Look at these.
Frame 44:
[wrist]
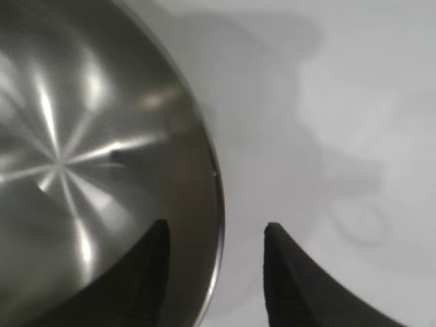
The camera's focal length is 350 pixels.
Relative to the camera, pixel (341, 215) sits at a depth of 0.152 meters.
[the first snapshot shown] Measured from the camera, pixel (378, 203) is 0.150 meters away.
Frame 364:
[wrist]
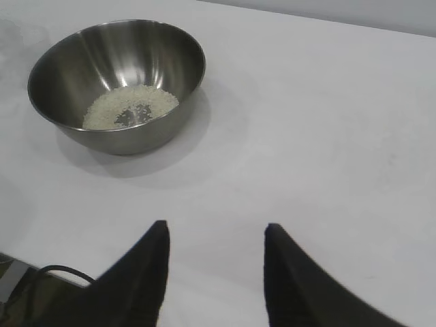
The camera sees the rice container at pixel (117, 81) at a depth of 0.383 meters.
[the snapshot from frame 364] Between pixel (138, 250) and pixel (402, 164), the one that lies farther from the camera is pixel (402, 164).
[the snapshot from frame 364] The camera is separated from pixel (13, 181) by 0.313 meters.
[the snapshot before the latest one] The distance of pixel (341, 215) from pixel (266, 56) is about 0.075 meters.
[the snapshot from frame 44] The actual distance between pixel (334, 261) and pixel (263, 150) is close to 0.060 meters.
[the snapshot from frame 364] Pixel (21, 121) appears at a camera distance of 0.362 meters.
